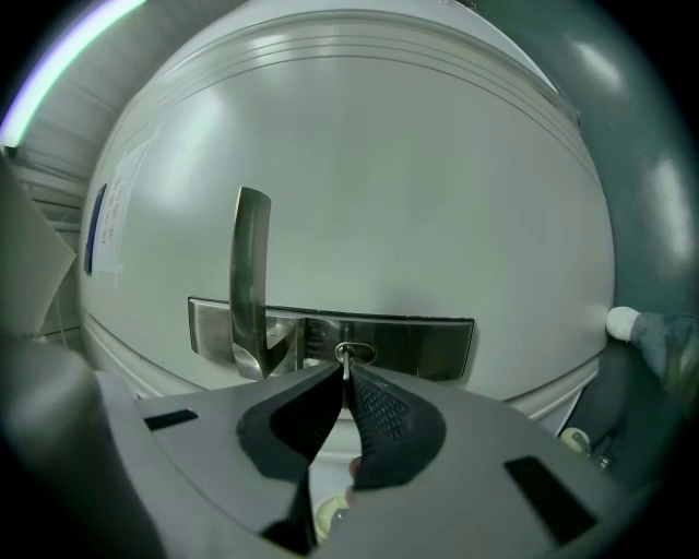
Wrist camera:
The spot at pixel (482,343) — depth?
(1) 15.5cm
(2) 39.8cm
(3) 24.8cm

(1) 15.5cm

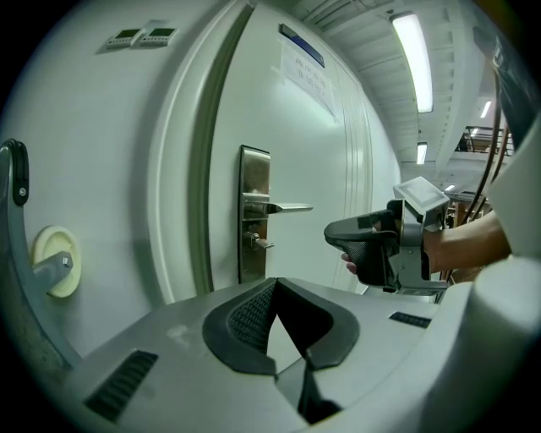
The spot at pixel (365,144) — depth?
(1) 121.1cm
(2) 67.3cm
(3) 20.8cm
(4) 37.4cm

(2) 67.3cm

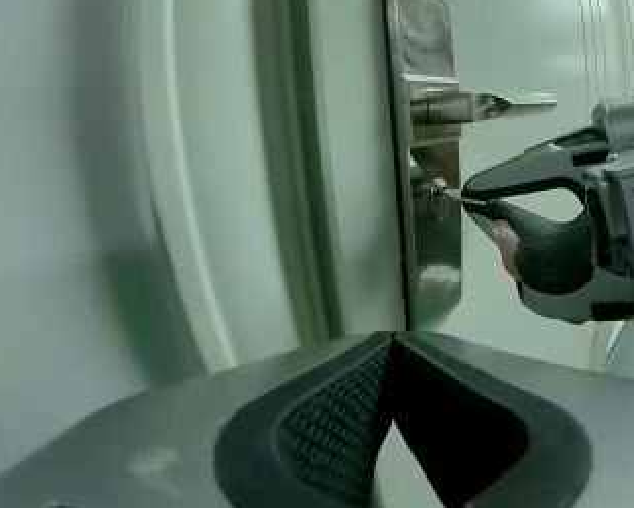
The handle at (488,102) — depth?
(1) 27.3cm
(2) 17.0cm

(2) 17.0cm

